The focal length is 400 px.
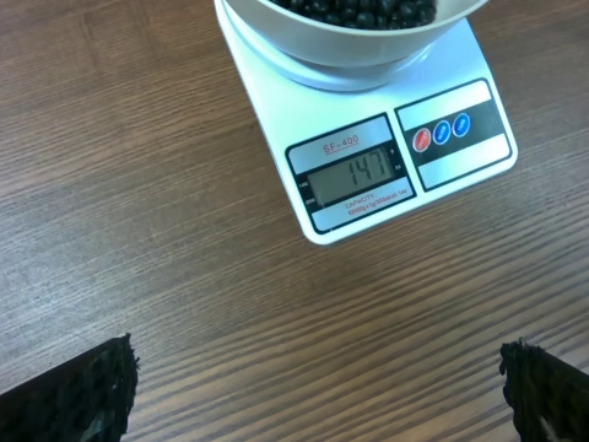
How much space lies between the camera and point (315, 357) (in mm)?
244

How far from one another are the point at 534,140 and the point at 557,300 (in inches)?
4.41

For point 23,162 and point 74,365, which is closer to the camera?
point 74,365

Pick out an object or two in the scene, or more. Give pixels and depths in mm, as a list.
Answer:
- white scale (452, 166): 244 mm
- white bowl (341, 44): 170 mm

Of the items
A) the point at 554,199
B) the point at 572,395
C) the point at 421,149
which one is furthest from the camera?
the point at 554,199

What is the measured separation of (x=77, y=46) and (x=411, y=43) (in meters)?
0.21

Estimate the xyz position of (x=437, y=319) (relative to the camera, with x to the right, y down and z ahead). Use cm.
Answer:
(9.3, 6.4, 25.0)

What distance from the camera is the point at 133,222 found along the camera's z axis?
0.25 meters

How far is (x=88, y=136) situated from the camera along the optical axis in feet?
0.83

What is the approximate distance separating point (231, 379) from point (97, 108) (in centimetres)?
18.4

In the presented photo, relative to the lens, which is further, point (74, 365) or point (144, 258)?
point (144, 258)

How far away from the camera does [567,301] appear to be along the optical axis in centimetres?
25.5

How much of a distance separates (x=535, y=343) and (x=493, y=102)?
0.16m

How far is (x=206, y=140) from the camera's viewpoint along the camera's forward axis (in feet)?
0.84

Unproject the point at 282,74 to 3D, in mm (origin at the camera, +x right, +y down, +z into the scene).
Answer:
(-6, -86, 235)

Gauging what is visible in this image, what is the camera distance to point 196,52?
0.26m

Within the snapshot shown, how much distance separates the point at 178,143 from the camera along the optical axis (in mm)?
255

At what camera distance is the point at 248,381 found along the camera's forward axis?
24.1cm
